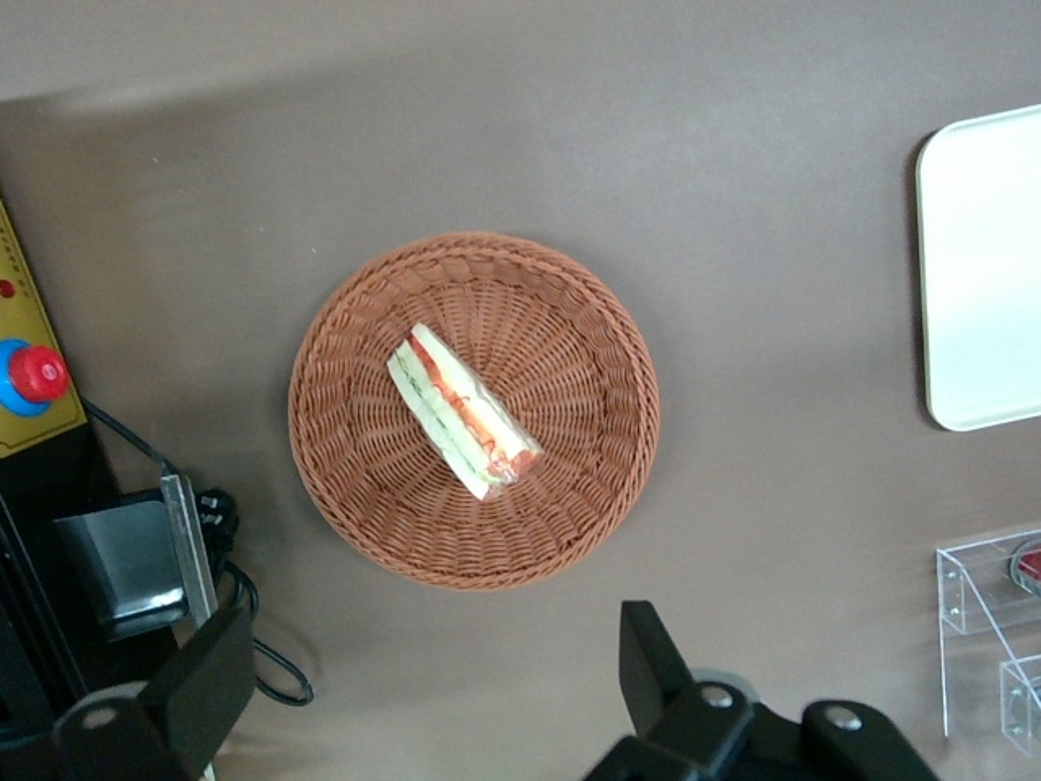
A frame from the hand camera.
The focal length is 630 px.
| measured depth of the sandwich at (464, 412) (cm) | 45.5 |
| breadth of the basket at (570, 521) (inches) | 11.5 |
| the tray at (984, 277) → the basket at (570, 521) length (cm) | 41.7 |
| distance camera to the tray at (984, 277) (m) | 0.543 |
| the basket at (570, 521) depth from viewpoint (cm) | 54.8 |
